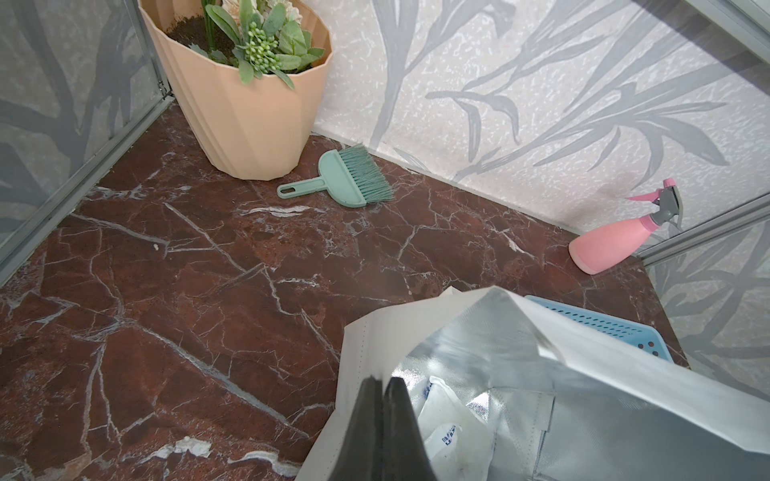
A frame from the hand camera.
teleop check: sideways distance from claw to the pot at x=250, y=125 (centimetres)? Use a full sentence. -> The lateral offset of the pot at x=250, y=125 from the gripper fingertips is 15.8 centimeters to the left.
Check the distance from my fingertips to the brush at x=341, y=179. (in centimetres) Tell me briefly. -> Distance from the fingertips to the brush at x=341, y=179: 41.9 centimeters.
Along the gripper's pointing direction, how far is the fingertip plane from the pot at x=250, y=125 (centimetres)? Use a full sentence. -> The forward distance from the fingertips along the tool axis to the pot at x=250, y=125 is 28.0 centimeters.
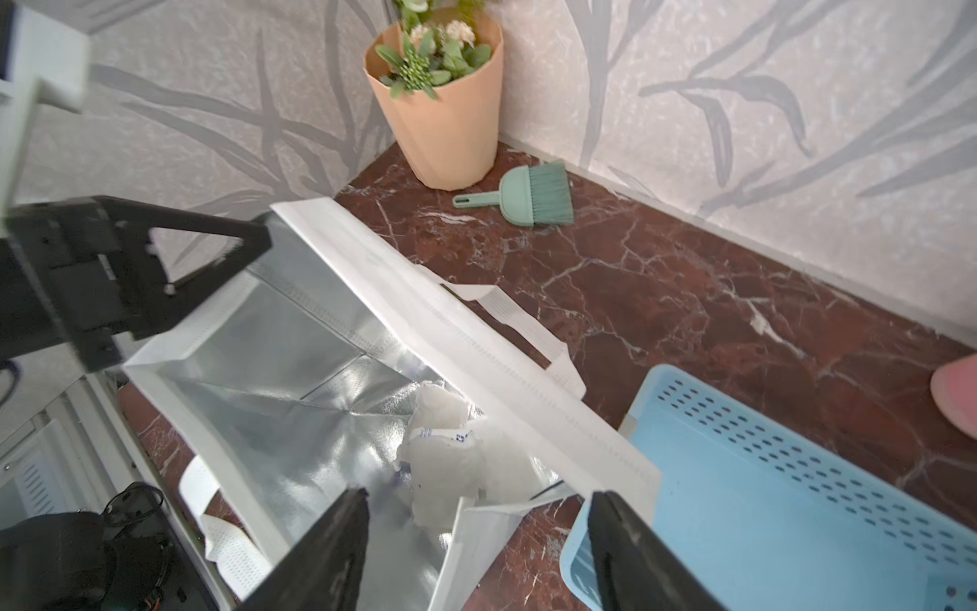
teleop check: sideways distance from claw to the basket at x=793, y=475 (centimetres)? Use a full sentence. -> The lateral offset of the basket at x=793, y=475 from the gripper fingertips is 31.5 centimeters to the right.
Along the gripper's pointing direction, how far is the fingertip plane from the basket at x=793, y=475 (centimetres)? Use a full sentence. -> The forward distance from the fingertips along the tool axis to the basket at x=793, y=475 is 17.8 centimeters.
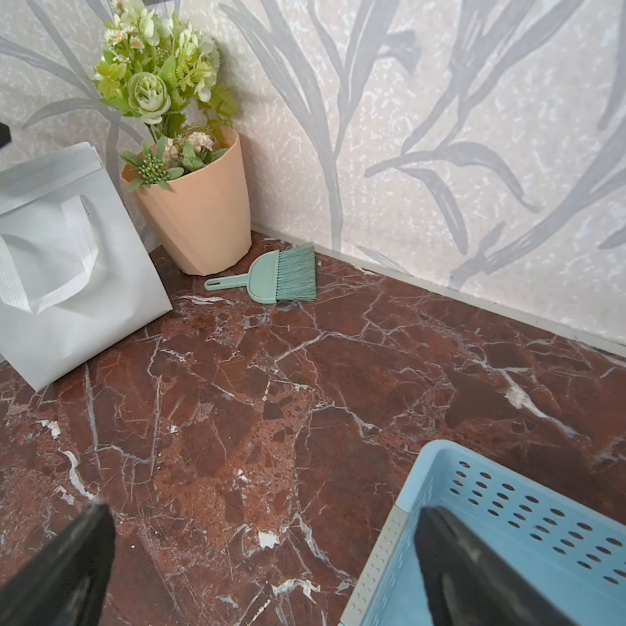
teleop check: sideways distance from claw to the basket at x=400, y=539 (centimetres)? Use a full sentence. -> The lateral offset of the basket at x=400, y=539 from the gripper fingertips is 9.8 centimeters to the right.
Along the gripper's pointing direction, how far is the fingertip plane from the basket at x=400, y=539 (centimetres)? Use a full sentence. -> The forward distance from the fingertips along the tool axis to the basket at x=400, y=539 is 10.2 centimeters.
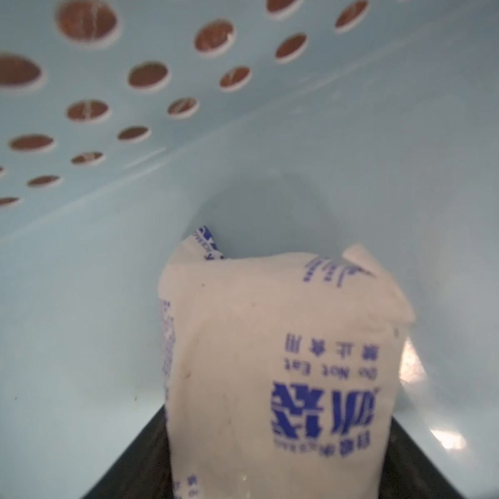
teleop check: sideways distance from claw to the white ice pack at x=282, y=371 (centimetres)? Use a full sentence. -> The lateral offset of the white ice pack at x=282, y=371 from the gripper fingertips is 0.2 centimeters to the right.
